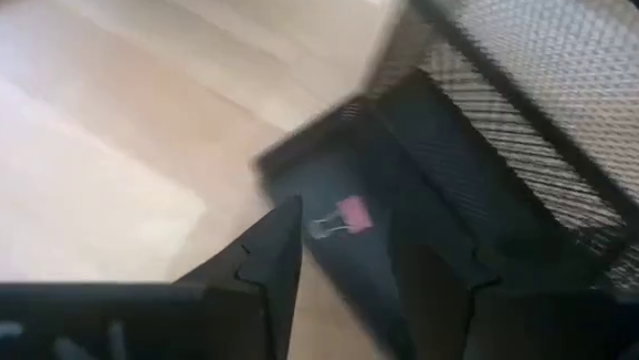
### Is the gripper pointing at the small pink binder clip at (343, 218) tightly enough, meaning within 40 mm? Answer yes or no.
yes

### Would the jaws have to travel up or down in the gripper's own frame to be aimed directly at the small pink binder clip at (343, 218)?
down

